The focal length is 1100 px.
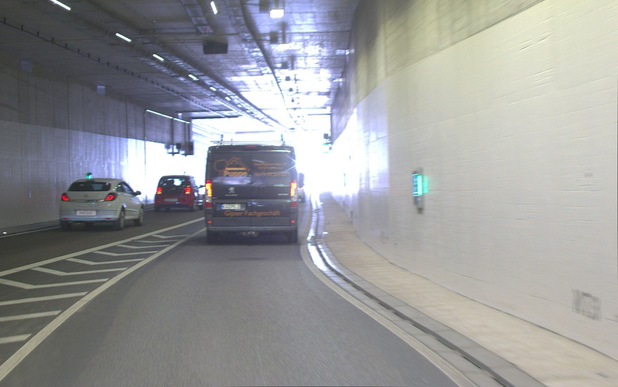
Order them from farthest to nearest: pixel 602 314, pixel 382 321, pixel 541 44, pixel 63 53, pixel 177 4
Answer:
pixel 63 53, pixel 177 4, pixel 382 321, pixel 541 44, pixel 602 314

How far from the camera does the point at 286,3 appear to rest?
2289 cm

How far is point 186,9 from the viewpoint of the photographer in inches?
929

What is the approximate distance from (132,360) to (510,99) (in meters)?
4.84

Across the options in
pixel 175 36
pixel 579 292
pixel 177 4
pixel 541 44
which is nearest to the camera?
pixel 579 292

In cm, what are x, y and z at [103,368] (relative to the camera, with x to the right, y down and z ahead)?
(-160, 140, 869)

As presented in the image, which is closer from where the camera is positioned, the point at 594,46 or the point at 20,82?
the point at 594,46

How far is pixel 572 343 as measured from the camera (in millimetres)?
9457

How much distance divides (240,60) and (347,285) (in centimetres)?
2047

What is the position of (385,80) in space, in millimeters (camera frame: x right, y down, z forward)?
(1425, -1960, 20039)

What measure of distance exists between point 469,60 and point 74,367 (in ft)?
21.1

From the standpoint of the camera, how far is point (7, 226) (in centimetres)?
3044

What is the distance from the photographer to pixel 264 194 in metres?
23.1

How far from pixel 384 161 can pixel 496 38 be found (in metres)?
8.70

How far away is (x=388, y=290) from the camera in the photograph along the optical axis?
47.1 feet

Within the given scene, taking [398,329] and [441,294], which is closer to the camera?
[398,329]

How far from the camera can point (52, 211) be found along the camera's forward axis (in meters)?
34.8

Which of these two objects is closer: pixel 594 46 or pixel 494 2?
pixel 594 46

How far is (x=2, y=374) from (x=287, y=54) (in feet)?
84.6

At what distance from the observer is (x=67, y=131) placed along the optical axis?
36667 mm

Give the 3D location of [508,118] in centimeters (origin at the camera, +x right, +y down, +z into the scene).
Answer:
(210, -73, 1149)

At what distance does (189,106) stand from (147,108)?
740 centimetres

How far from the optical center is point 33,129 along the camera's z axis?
33.1m
